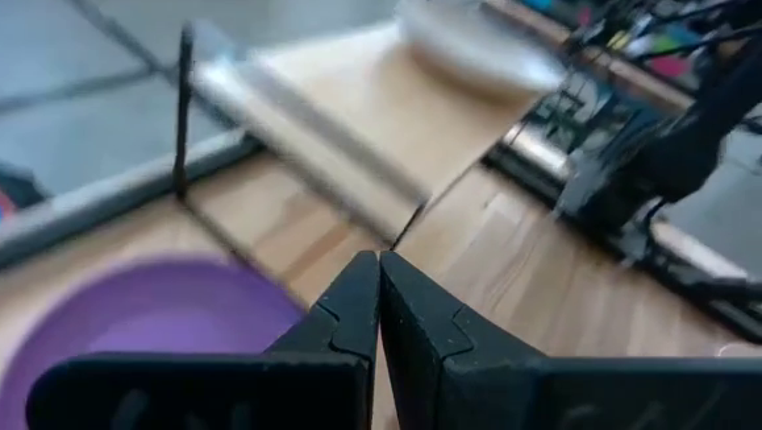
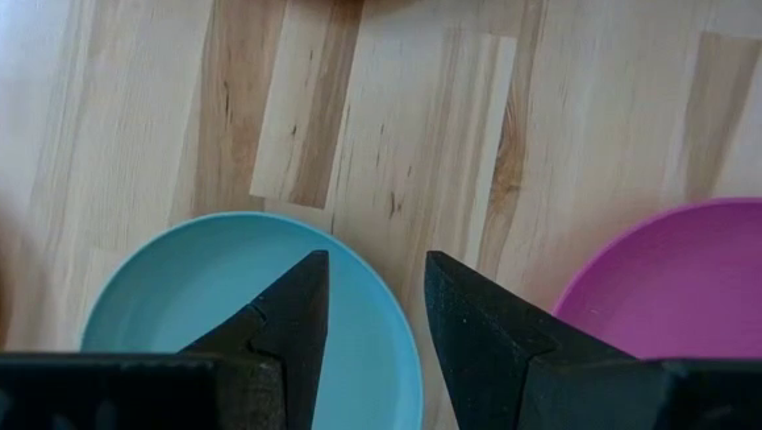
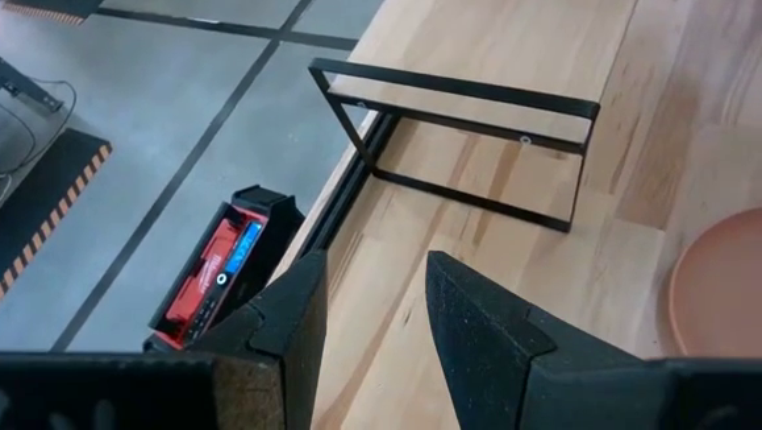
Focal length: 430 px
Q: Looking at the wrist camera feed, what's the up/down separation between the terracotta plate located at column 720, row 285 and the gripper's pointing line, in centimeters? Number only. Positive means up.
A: -11.7
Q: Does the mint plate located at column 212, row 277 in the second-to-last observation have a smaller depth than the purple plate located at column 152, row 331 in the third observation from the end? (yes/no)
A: Yes
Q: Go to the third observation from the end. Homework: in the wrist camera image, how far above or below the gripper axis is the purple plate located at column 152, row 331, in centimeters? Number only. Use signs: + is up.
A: -14.4
